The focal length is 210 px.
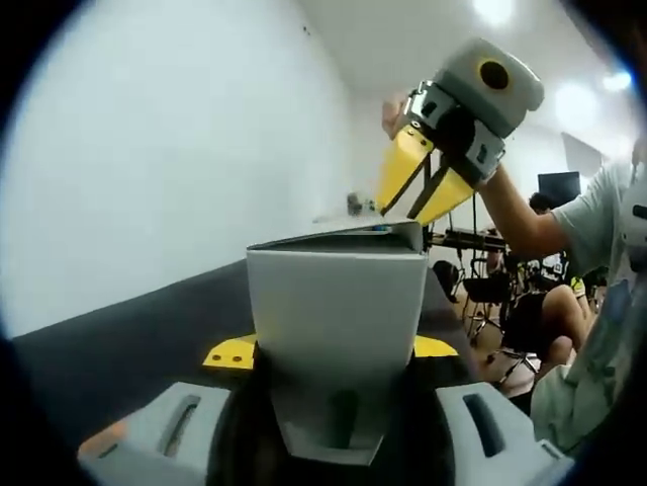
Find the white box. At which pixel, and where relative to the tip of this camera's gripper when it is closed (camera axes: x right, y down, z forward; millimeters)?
[336,304], offset (5, -28, -48)

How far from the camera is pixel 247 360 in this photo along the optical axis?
80 mm

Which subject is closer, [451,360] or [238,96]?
[451,360]

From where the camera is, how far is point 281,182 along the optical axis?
1.021 metres

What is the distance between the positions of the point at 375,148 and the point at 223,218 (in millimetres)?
2166

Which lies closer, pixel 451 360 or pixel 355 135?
pixel 451 360

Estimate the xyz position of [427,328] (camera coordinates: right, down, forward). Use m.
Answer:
(0.169, 0.147, 0.317)

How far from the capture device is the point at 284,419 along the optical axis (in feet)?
0.294

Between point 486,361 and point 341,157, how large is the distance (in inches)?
85.85

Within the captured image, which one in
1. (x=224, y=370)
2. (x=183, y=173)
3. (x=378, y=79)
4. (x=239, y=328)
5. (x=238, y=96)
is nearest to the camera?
(x=224, y=370)

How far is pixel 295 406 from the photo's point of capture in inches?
3.46

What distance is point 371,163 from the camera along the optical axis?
2372mm

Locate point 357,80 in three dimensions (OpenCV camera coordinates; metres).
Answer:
(0.342, -1.905, 1.965)

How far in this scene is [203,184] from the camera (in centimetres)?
56.9

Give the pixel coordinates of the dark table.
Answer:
[131, 334]

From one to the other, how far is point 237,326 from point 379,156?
8.029ft

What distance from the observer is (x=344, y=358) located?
7.9 centimetres

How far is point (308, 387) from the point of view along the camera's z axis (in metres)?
0.085

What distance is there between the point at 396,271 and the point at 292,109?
124.7cm
